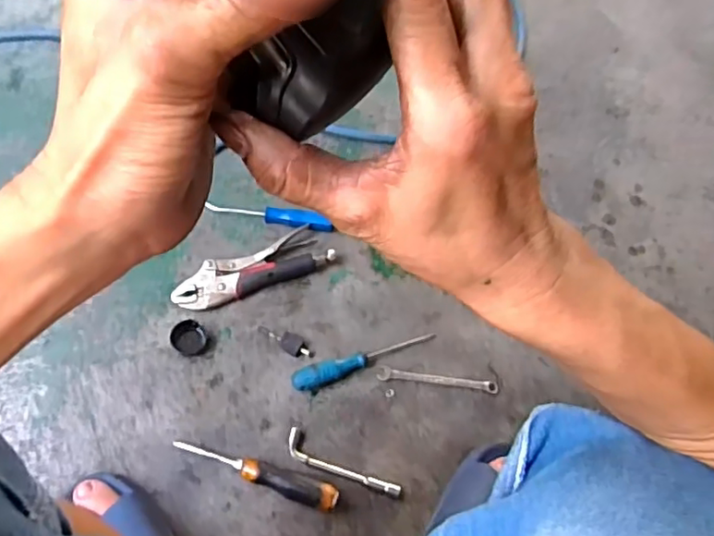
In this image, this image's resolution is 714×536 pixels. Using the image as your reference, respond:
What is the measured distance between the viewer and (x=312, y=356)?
769 millimetres

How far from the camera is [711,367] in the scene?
0.866ft

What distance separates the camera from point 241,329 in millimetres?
776

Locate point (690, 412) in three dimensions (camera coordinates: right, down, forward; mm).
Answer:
(145, 63, 262)

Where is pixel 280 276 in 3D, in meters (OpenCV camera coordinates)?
(-0.102, 0.012, 0.804)

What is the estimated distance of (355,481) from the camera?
0.705 meters

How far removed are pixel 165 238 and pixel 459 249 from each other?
0.113 m

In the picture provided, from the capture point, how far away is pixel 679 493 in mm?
255

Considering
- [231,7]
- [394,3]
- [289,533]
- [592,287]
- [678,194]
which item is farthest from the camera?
[678,194]

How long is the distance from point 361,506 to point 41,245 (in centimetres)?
58.5

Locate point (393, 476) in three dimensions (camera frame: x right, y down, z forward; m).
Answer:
(0.044, 0.247, 0.715)

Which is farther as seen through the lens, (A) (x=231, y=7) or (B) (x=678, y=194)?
(B) (x=678, y=194)

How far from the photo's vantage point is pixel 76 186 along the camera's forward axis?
7.47 inches

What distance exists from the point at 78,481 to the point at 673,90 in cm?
109.5

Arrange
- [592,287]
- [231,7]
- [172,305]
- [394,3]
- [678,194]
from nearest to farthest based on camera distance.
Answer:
[231,7], [394,3], [592,287], [172,305], [678,194]

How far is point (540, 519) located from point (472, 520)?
5.0cm

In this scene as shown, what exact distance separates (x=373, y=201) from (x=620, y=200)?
0.835m

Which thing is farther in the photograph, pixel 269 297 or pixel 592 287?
pixel 269 297

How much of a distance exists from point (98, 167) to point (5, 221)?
0.121 feet

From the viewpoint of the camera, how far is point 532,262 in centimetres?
24.3

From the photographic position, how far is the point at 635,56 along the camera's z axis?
108.1 cm

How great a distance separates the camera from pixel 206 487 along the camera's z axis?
0.684m

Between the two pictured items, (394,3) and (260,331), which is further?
(260,331)
